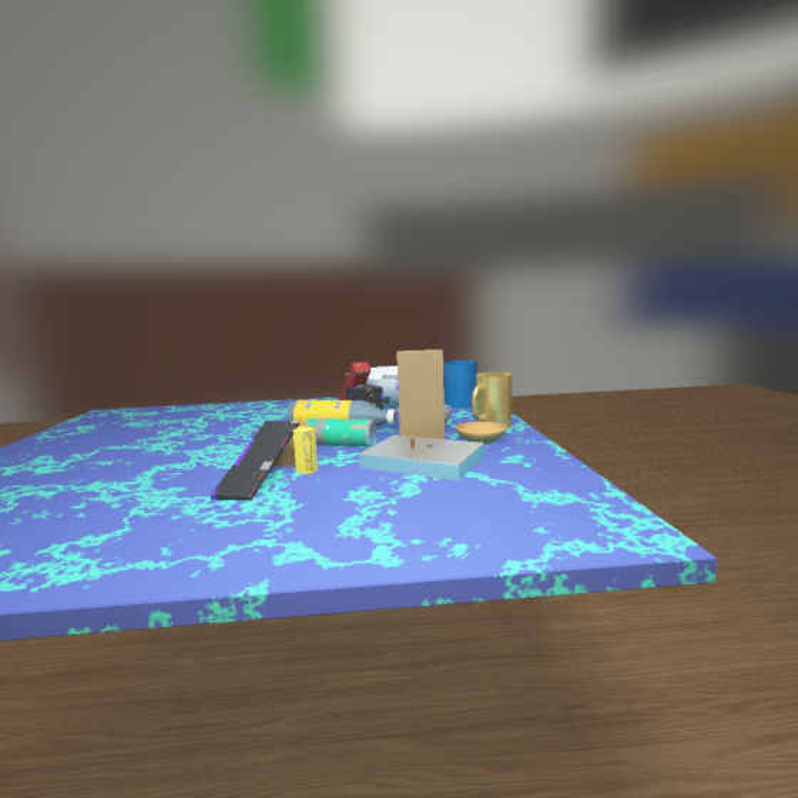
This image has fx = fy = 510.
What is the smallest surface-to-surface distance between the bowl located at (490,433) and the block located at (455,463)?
Roughly 4.9 centimeters.

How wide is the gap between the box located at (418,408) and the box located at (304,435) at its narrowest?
Roughly 18.2 centimeters.

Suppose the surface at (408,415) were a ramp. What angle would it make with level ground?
Roughly 90 deg.

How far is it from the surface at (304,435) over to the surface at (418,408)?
Roughly 23.3 centimeters.

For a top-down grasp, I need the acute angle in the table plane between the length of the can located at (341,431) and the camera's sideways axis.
Roughly 14 deg.

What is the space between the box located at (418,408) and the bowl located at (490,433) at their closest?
Roughly 2.4 centimeters.

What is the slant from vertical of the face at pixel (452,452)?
Roughly 90 deg.

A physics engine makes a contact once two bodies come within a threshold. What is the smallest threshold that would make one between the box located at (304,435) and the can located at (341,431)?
Roughly 11.7 centimeters.

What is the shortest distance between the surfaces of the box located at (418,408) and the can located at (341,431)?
Roughly 4.8 centimeters.

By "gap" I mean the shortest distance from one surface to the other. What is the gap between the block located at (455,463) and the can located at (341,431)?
Roughly 3.7 centimeters.

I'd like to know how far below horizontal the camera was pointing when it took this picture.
Roughly 11 deg.

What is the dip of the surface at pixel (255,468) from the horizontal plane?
Roughly 18 deg.

